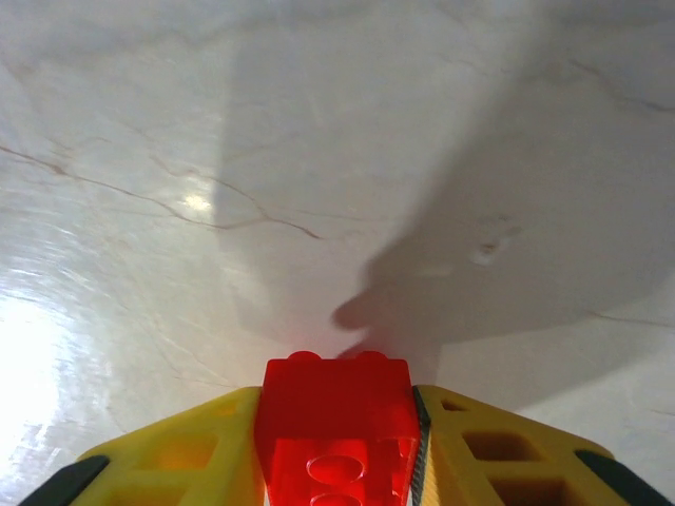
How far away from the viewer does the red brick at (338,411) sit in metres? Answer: Approx. 0.080 m.
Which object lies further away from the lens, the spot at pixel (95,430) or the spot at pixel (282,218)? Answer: The spot at pixel (95,430).
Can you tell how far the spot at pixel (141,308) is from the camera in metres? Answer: Approx. 0.099 m.
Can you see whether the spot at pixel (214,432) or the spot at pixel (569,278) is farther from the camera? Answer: The spot at pixel (569,278).
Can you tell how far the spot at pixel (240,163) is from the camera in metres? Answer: Approx. 0.078 m.
